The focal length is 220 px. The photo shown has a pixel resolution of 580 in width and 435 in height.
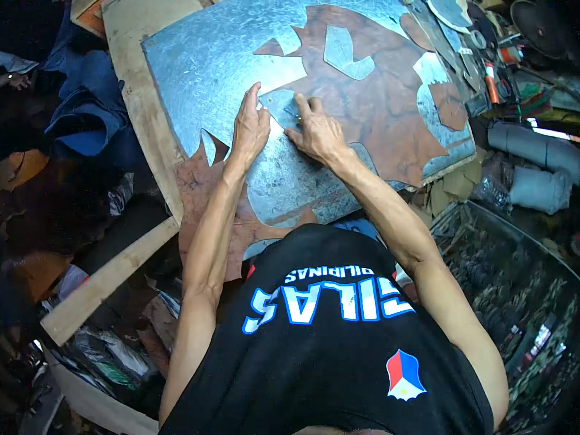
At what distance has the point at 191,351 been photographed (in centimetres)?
21.1

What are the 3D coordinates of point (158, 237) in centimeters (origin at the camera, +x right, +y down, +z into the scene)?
(-25.8, 4.0, 38.3)

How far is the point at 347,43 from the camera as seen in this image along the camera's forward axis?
39.8cm

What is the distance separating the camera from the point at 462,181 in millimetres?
1340

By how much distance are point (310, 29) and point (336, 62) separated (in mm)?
106

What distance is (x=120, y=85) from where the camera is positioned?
35.1 centimetres

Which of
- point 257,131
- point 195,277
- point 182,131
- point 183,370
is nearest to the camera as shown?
point 183,370

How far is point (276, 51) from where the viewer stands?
1.298 feet

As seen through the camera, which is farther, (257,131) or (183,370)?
(257,131)

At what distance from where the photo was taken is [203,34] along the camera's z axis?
36.3cm

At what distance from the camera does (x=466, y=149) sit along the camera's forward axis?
1.556 feet

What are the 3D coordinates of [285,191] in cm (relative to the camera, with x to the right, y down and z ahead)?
(-0.9, -5.6, 47.6)

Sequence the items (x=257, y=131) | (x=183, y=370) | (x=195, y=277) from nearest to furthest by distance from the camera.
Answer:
(x=183, y=370), (x=195, y=277), (x=257, y=131)

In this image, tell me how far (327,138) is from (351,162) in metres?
0.06

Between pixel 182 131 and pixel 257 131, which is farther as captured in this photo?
pixel 182 131

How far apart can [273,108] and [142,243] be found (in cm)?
37.3

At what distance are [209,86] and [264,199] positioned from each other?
284 millimetres

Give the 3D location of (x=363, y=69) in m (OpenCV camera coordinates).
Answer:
(0.178, -0.346, 0.419)

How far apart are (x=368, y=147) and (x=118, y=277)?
537 millimetres

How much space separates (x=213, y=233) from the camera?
1.078ft

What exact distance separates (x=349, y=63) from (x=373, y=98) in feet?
0.33

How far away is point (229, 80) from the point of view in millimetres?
405
